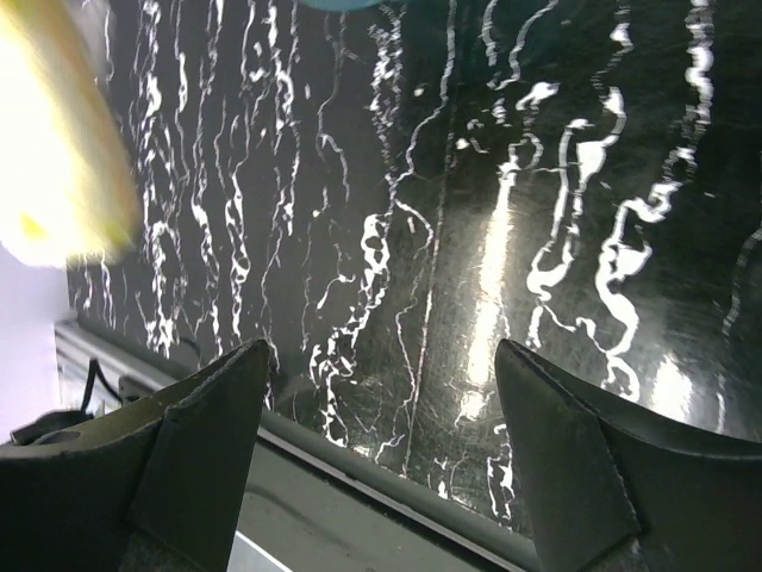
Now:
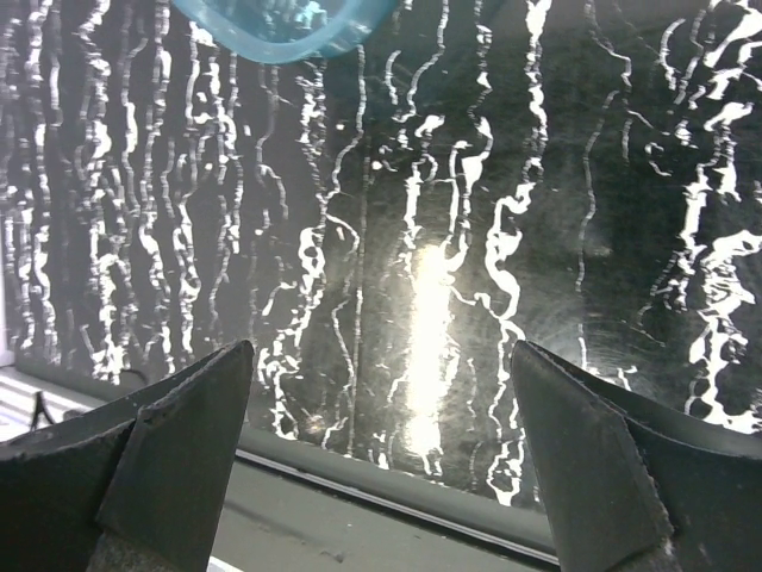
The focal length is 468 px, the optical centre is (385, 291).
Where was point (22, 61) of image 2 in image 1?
[76, 4]
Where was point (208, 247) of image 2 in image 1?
[260, 225]
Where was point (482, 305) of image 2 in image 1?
[585, 334]
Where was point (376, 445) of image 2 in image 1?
[436, 471]
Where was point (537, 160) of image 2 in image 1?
[688, 151]
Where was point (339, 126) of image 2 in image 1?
[418, 92]
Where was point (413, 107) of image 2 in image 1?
[517, 70]
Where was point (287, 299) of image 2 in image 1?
[345, 294]
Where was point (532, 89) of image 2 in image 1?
[694, 50]
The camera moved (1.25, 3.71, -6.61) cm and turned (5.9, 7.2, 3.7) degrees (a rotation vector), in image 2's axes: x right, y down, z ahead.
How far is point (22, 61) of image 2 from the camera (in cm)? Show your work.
Match in image 1: (76, 4)
Lens distortion: small
With the camera's turn undone = (76, 4) rotated by (-5.9, -7.2, -3.7) degrees = (-13, 65)
Shift in x = -13 - 22 = -35 px
Pixels from centre = -13 - 385 = -398 px
Depth = (focal length × move right - pixels from centre × move ahead) / shift = (468 × 1.25 - (-398) × (-6.61)) / (-35) = (585 - 2630.78) / (-35) = -2045.78 / (-35) = 58.5 cm
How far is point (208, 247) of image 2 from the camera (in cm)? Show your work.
Match in image 1: (260, 225)
Lens distortion: small
With the camera's turn undone = (260, 225) rotated by (-5.9, -7.2, -3.7) degrees = (193, 282)
Shift in y = 282 - 247 = 35 px
Pixels from centre = 282 - 291 = -9 px
Depth = (focal length × move down - pixels from centre × move ahead) / shift = (468 × 3.71 - (-9) × (-6.61)) / 35 = (1736.28 - 59.49) / 35 = 1676.79 / 35 = 47.9 cm
